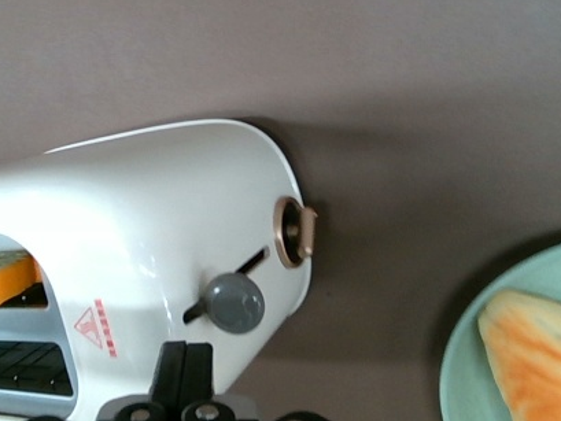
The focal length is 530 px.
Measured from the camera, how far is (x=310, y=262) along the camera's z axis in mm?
321

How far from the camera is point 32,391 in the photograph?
23.7 cm

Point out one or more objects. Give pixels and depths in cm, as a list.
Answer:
- grey round lever button [233,302]: 19.7 cm
- red triangle [96,329]: 19.8 cm
- toaster [151,209]: 20.0 cm
- bronze-rimmed dial [295,232]: 28.7 cm

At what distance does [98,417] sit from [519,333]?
216mm

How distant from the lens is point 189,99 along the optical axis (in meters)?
0.338

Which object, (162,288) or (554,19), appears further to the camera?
(554,19)

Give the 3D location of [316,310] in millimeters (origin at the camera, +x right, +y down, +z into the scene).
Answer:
(22, 63, 344)

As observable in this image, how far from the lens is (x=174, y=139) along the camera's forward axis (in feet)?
0.885

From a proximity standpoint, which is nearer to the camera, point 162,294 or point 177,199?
point 162,294

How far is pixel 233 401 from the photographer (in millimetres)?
127

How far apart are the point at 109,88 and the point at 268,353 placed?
0.214m

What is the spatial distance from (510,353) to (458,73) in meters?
0.140

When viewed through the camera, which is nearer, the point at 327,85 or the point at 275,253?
the point at 275,253

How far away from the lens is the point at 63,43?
1.191ft

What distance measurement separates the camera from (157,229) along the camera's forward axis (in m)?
0.197

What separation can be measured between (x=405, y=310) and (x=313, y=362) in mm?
74

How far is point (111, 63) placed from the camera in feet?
1.157

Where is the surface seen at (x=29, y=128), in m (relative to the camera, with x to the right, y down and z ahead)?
(-0.198, -0.065, 0.395)
